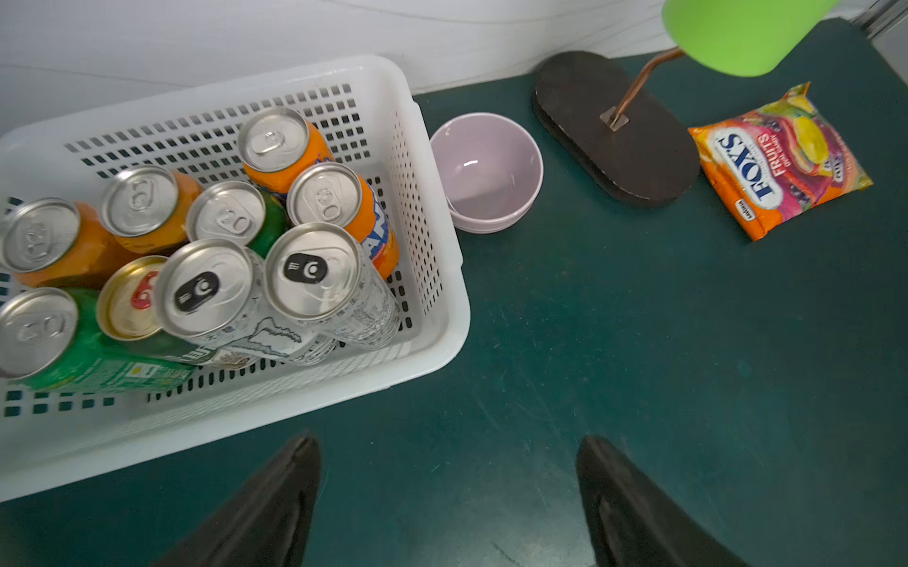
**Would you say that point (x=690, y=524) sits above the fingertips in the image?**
no

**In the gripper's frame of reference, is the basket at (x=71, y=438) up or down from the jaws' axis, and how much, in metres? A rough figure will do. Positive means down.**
0.13

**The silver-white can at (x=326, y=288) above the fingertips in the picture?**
yes

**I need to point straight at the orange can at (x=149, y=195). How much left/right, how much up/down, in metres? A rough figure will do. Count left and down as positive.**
(0.22, -0.03)

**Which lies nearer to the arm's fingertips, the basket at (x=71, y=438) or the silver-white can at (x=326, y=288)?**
silver-white can

